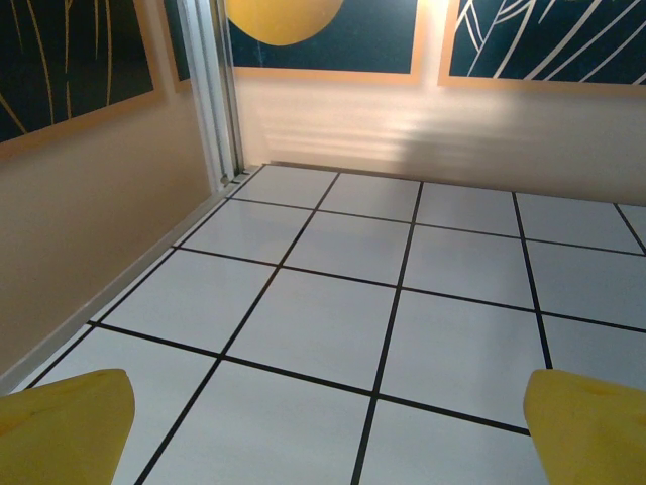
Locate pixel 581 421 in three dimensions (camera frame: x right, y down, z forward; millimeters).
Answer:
(50, 34, 76)

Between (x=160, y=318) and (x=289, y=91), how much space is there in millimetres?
322

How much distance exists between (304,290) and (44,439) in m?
0.24

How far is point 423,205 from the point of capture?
1.375 ft

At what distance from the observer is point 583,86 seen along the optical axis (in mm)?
396

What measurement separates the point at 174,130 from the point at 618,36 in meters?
0.46

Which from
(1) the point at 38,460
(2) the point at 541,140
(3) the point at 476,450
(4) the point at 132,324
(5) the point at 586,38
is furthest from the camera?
(2) the point at 541,140

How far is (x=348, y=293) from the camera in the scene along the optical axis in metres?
0.30

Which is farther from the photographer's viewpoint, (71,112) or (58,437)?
(71,112)

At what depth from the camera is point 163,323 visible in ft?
0.92

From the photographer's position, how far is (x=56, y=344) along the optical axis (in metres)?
0.27

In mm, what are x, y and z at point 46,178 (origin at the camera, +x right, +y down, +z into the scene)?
(-216, -52, 312)

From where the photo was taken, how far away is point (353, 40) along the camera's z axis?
43.8 cm

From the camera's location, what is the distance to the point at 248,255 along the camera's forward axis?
0.35 metres

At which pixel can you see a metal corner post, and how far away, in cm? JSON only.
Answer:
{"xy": [213, 91], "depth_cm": 48.3}

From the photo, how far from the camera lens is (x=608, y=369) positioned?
241mm

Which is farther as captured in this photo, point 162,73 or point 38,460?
point 162,73

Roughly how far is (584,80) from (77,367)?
1.648 feet
